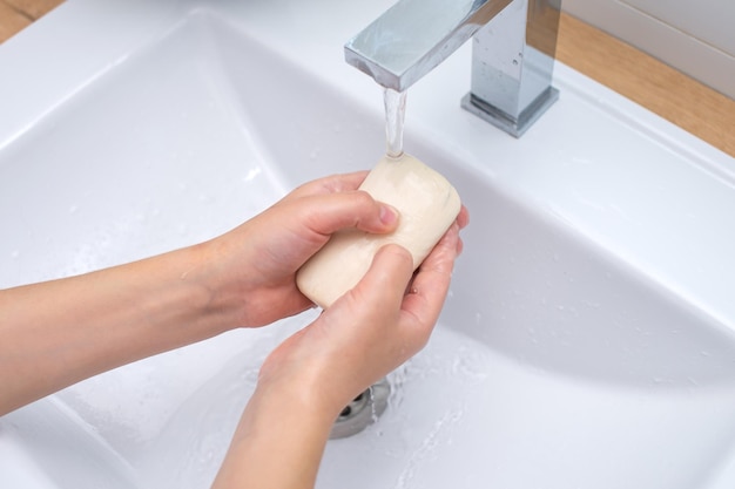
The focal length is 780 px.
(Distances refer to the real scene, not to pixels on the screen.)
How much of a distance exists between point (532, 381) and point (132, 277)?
1.03 ft

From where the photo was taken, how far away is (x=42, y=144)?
0.66 metres

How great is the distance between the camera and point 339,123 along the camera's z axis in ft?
2.19

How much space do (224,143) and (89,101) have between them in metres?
0.13

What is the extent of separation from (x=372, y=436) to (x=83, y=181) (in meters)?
0.33

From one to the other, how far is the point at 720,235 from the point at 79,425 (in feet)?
1.58

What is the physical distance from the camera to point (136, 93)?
0.70 metres

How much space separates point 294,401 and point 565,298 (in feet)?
0.76

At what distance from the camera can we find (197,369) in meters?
0.65

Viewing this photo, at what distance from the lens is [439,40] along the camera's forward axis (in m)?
0.45

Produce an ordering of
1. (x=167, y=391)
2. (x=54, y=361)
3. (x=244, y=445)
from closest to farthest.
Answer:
(x=244, y=445) < (x=54, y=361) < (x=167, y=391)

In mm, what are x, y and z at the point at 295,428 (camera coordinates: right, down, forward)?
(-40, 103, 438)

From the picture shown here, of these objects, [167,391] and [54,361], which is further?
[167,391]

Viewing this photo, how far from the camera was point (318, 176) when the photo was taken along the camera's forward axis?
722 mm

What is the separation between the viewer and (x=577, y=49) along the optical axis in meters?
0.65

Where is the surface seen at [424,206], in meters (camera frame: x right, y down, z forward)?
(0.04, -0.02, 0.52)

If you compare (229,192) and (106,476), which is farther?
(229,192)

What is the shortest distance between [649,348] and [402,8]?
0.93 ft

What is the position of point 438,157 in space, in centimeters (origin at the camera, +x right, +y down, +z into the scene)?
(5, -7, 60)

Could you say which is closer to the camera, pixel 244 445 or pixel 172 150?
pixel 244 445

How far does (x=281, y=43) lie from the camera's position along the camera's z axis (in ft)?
2.22

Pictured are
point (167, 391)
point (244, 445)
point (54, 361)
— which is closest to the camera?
point (244, 445)

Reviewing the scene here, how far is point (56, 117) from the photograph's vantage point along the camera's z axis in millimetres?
658
